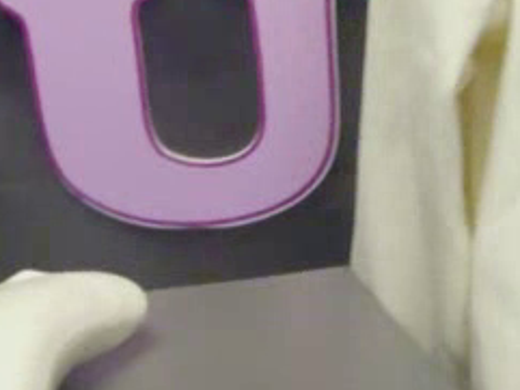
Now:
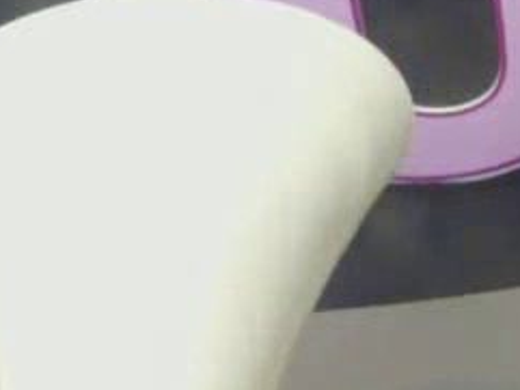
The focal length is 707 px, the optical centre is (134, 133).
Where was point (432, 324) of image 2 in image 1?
[206, 296]
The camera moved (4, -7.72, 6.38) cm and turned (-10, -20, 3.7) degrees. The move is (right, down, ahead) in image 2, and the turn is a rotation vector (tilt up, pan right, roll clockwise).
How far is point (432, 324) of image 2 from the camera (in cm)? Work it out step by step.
In image 1: (206, 296)
Lens distortion: too large to triangulate
Depth by eye ≈ 32.7 cm
